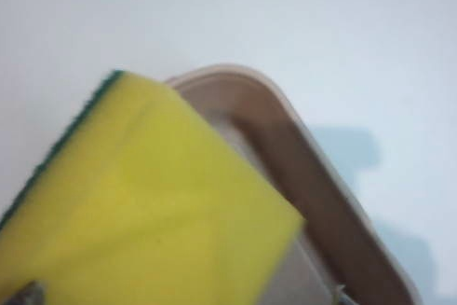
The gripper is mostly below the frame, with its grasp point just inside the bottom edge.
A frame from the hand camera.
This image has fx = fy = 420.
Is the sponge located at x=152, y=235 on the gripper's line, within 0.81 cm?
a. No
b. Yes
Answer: a.
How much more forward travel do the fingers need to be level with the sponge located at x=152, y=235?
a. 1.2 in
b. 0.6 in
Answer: a.
